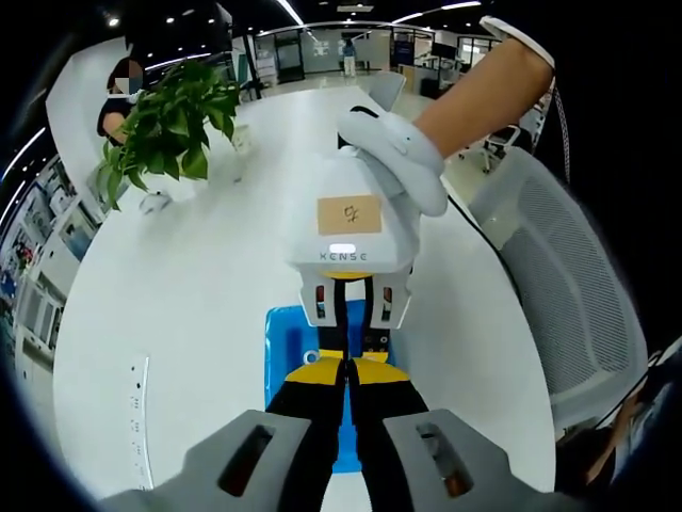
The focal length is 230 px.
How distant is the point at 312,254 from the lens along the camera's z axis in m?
0.092

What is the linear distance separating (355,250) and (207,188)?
55.8 cm

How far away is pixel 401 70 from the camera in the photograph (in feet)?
11.621

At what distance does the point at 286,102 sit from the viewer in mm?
1005

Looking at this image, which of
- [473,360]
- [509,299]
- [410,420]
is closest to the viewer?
[410,420]

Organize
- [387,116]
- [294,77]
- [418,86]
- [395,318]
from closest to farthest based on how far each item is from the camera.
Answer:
1. [387,116]
2. [395,318]
3. [418,86]
4. [294,77]

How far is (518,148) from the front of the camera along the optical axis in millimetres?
273

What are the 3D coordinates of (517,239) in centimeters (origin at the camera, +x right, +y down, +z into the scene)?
(31.1, -3.3, 32.3)

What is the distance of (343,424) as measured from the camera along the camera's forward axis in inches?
7.39

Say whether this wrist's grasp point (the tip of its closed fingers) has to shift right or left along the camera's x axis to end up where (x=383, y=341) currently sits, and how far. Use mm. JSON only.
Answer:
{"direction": "right", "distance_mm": 26}

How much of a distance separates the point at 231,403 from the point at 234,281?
17.7 cm

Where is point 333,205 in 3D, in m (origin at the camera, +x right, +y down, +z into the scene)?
(-0.005, -0.021, 0.089)

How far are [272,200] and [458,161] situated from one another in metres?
2.195

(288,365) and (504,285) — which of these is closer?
(288,365)

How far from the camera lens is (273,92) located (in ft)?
12.449

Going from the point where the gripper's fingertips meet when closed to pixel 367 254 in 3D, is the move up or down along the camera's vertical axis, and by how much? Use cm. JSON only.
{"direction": "up", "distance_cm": 6.0}

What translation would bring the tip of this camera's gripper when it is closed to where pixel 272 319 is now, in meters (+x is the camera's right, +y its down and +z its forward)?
(-0.079, 0.004, 0.099)

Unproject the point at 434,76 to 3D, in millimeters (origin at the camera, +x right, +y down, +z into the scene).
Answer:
(1845, -3804, 3319)

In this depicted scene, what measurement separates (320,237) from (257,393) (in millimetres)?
223

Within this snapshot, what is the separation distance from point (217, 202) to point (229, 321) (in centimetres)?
29.8

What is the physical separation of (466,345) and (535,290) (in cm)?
17.8

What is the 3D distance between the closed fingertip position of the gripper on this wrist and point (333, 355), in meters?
0.065

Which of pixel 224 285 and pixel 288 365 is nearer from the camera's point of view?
pixel 288 365

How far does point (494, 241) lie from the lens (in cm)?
37.2

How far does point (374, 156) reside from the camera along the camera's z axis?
3.43 inches

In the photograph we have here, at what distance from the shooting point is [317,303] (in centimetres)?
17.0
